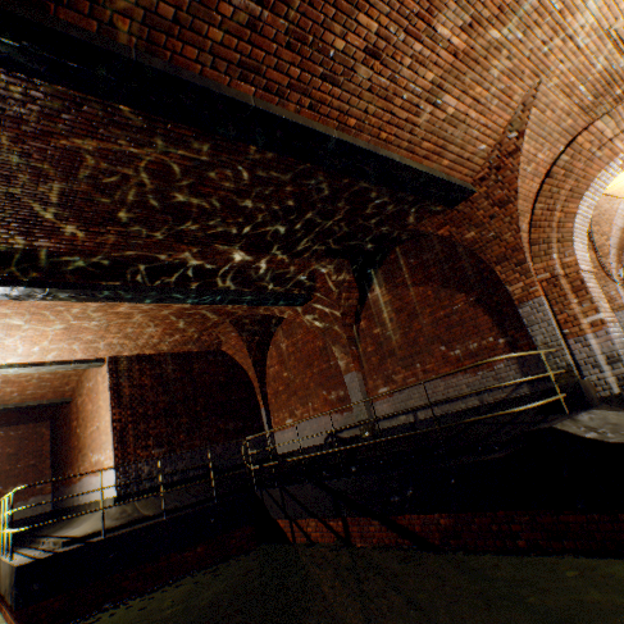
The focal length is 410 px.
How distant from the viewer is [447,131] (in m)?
6.00

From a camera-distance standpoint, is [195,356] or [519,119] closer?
[519,119]

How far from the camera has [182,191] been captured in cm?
617

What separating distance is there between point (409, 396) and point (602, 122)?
6.61 meters

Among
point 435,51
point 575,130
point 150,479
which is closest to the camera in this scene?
point 435,51

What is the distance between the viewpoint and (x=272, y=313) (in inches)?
471

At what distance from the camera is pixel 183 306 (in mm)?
10391

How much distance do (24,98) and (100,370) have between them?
397 inches

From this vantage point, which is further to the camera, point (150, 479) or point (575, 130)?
point (150, 479)

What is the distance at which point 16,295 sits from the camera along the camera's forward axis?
7060 mm

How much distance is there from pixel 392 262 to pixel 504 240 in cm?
304

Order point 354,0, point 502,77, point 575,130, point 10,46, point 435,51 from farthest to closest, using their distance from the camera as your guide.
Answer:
point 575,130 → point 502,77 → point 435,51 → point 354,0 → point 10,46

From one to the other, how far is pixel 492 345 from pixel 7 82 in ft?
27.8

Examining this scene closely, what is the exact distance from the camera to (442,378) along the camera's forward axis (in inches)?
364

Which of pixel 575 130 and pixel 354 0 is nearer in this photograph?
pixel 354 0

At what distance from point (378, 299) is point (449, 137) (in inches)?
201

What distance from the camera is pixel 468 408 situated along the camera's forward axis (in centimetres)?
867

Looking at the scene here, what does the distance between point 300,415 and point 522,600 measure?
8002 mm

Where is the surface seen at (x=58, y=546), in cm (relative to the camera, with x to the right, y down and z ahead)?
(-545, 500, 909)

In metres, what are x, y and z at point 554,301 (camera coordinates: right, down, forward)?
(4.35, -0.21, 7.39)

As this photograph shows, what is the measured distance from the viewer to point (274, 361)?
46.6 feet

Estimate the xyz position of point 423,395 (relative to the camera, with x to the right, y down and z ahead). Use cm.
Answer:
(258, 189, 963)

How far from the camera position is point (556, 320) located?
24.2 feet
